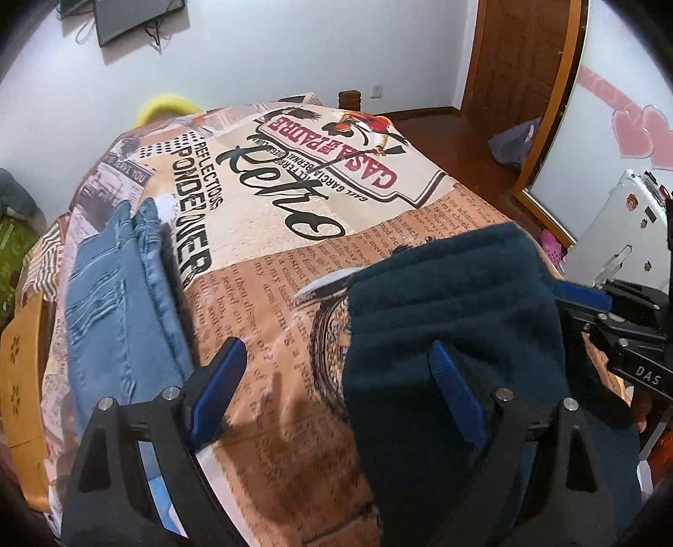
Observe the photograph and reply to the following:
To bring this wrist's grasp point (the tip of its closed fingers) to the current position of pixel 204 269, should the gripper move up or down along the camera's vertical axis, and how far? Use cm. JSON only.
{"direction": "up", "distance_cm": 3.6}

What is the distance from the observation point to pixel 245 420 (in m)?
0.146

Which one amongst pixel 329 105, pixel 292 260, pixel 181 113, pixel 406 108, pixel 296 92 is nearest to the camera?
pixel 292 260

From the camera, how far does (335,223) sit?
284 mm

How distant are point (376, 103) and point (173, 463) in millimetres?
1851

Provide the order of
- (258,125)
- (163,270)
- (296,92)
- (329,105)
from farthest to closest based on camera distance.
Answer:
(329,105), (296,92), (258,125), (163,270)

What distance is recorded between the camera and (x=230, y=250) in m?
0.234

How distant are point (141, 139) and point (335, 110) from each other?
0.399 meters

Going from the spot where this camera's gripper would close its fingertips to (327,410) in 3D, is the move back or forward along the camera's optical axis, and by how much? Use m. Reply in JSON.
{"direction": "forward", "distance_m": 0.026}

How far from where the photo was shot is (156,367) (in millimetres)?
138

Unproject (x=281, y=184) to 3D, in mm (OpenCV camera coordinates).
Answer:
(-75, -116, 324)

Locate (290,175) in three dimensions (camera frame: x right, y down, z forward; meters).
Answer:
(-0.065, -0.133, 0.333)

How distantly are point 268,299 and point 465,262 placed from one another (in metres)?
0.151

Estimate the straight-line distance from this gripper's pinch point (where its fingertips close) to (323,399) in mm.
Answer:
61

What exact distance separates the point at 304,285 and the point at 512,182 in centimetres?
156.7

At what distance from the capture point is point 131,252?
0.187 meters

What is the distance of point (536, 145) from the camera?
0.817 metres

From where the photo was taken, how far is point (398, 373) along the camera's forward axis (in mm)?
116

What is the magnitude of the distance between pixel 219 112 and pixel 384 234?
44.5 cm

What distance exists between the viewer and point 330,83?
119.0 centimetres

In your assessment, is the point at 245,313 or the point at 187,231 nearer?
the point at 245,313

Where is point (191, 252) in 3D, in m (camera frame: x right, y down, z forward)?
(-0.149, -0.020, 0.232)

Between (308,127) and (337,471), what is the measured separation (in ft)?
1.489

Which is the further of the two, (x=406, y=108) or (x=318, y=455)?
(x=406, y=108)

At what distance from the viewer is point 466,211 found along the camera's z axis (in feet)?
0.917

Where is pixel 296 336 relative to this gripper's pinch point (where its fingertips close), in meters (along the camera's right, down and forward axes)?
(-0.030, 0.013, 0.054)

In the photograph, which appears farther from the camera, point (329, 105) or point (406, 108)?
point (406, 108)
